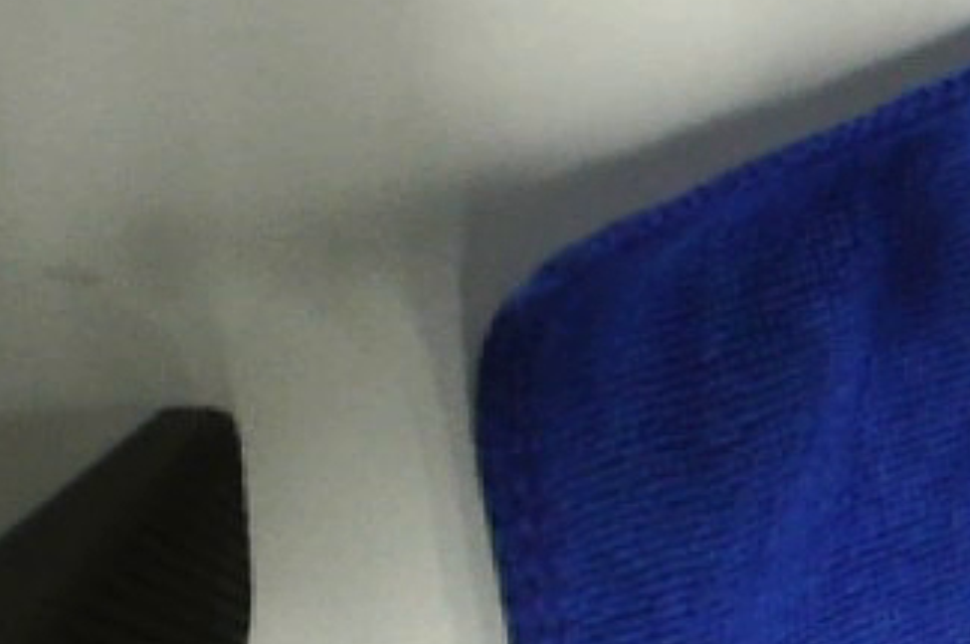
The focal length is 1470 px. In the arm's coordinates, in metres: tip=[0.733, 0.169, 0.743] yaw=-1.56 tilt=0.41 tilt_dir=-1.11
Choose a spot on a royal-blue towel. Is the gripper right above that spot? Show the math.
Royal-blue towel: at (768, 398)
Going straight down, the gripper lands at: (561, 436)
Gap right in the image: about 0.021 m
Gap up in the image: about 0.001 m
Image right, in the arm's axes = (cos(yaw), sin(yaw)) = (cos(-1.56), sin(-1.56)) = (0.011, -1.000)
Image up, in the arm's axes = (-sin(yaw), cos(yaw)) = (1.000, 0.011)
Move = gap right * image right + gap up * image up = 0.021 * (0.011, -1.000) + 0.001 * (1.000, 0.011) = (0.001, -0.021) m
Target = tip + move = (0.733, 0.169) + (0.001, -0.021) = (0.734, 0.148) m
Length of the move = sqrt(0.001^2 + (-0.021)^2) = 0.021 m
Lined up (within 0.02 m)? 0.021 >= 0.02, so no
